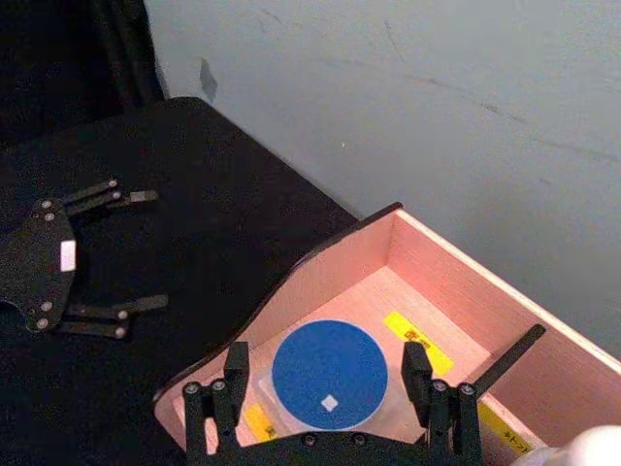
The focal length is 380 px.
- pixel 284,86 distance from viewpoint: 462mm
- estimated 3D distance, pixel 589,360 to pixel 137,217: 449mm
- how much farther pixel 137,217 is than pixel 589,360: 282mm
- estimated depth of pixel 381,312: 258mm
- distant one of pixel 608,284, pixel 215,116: pixel 215,116
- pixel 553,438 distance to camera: 225mm
